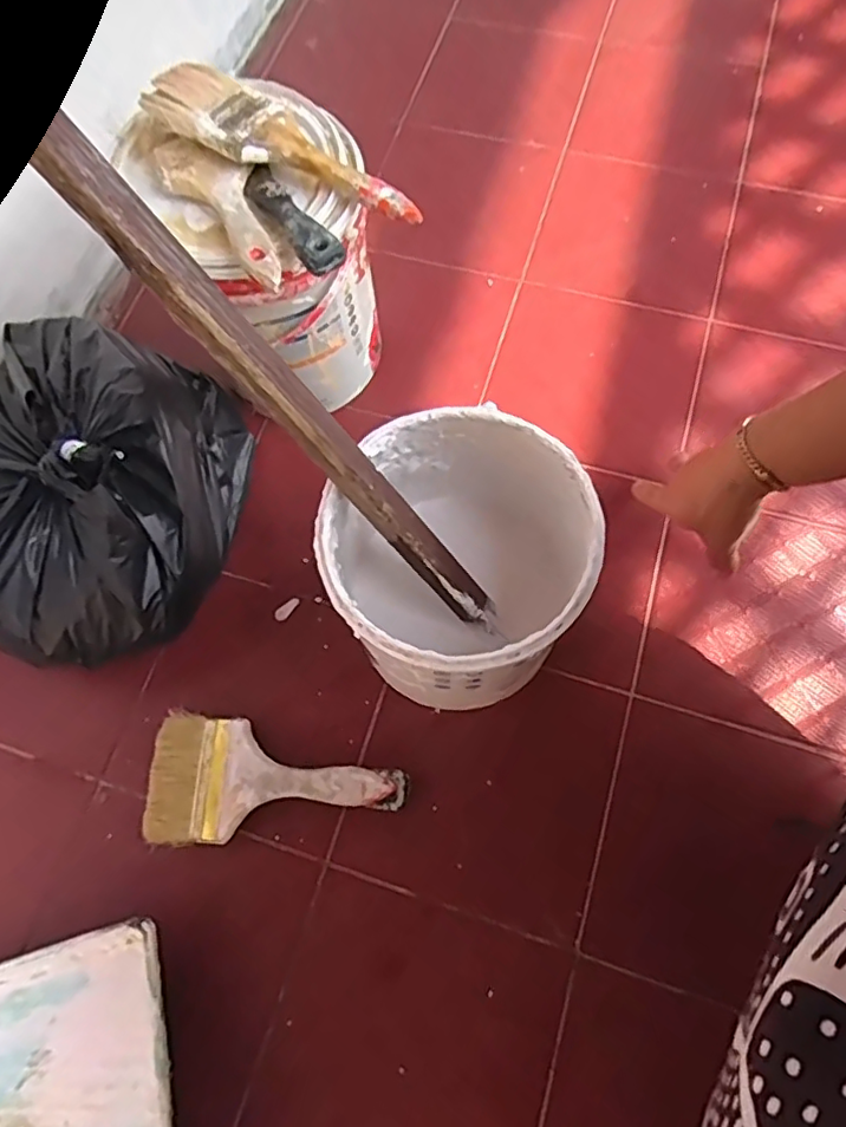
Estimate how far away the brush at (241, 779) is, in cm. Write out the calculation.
Edges: (149, 769), (403, 803)
Actual size across the view ~ 20.6 cm
Apparent size = sqrt((403 - 149)**2 + (803 - 769)**2) = 256 px
Focal length ~ 670 px
Distance from the camera = focal length * actual size / apparent size = 670 * 20.6 / 256 = 53.9 cm
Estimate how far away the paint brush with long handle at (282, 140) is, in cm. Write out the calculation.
Edges: (144, 91), (423, 218)
Actual size across the view ~ 22.1 cm
Apparent size = sqrt((423 - 144)**2 + (218 - 91)**2) = 307 px
Distance from the camera = focal length * actual size / apparent size = 670 * 22.1 / 307 = 48.2 cm
